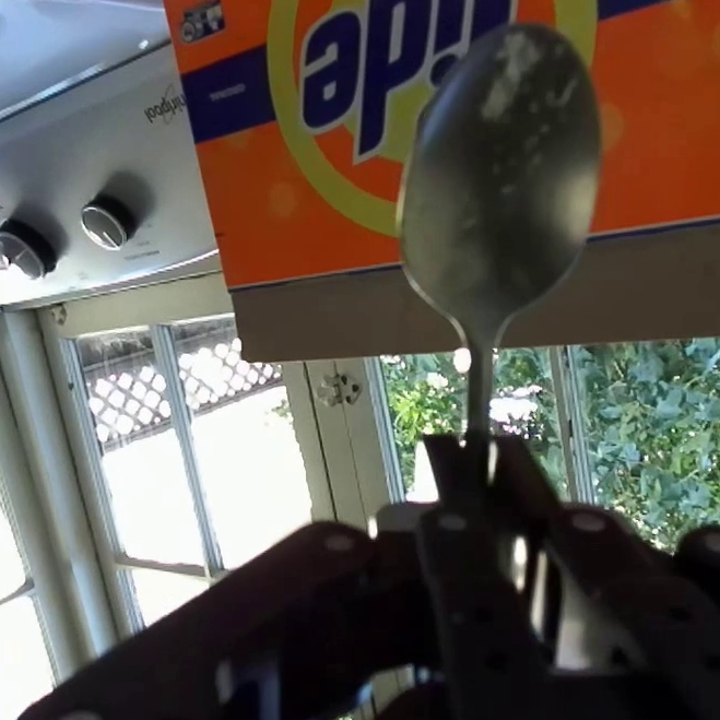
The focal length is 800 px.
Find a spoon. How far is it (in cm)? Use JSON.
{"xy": [502, 176], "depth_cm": 14.1}
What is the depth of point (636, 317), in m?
0.27
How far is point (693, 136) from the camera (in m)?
0.24
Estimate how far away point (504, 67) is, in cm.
13.6
